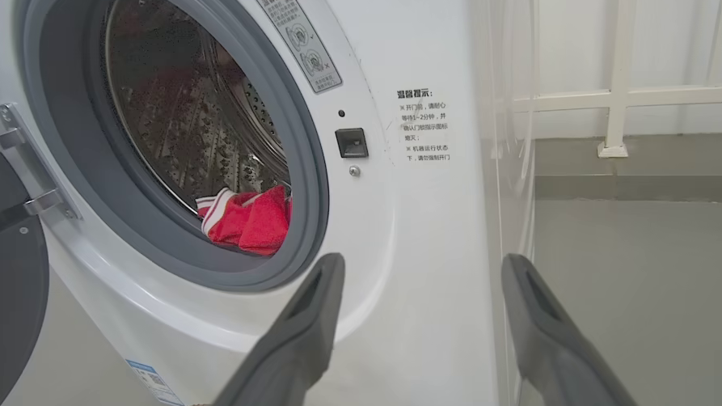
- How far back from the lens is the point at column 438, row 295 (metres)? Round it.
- Roughly 0.30 meters from the viewpoint.
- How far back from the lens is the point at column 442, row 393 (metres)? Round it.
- Roughly 0.36 meters from the viewpoint.
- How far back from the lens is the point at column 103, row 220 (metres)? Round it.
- Roughly 0.47 meters from the viewpoint.
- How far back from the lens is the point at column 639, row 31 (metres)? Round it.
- Roughly 0.78 meters from the viewpoint.
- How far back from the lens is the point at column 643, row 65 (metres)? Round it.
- Roughly 0.81 meters from the viewpoint.
